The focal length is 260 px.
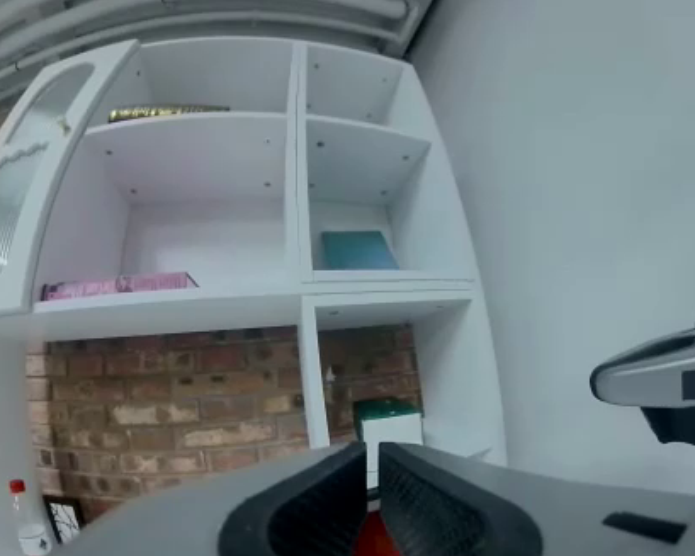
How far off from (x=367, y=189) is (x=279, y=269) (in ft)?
0.958

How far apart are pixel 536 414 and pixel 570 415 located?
0.358 feet

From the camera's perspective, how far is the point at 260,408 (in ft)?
1.744

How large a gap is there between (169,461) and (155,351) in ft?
0.853

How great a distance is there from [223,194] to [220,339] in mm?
340

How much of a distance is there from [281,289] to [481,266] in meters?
0.719

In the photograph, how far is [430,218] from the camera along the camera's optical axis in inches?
20.17

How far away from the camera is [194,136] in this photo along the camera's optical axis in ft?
1.375

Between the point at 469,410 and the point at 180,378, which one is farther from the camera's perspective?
the point at 180,378

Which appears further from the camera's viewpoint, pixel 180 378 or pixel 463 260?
pixel 180 378

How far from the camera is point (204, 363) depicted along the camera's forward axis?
538 mm

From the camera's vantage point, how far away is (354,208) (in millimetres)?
681

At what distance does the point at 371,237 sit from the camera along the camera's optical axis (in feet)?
2.083

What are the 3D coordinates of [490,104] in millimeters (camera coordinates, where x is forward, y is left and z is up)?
(734, -465, 612)

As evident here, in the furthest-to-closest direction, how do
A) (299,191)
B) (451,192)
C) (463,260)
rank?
1. (451,192)
2. (463,260)
3. (299,191)

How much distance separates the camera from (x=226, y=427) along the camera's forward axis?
500 mm

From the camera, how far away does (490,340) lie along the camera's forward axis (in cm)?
37.3

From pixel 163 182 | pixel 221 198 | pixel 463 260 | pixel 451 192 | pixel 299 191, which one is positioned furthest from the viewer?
pixel 221 198

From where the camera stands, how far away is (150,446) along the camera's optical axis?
44.2 centimetres

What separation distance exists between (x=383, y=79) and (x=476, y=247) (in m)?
0.598

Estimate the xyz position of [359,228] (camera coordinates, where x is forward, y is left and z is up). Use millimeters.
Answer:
(664, -30, 128)

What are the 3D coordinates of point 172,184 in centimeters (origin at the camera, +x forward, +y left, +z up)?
(52.0, 39.0, 21.8)

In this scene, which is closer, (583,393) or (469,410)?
(469,410)
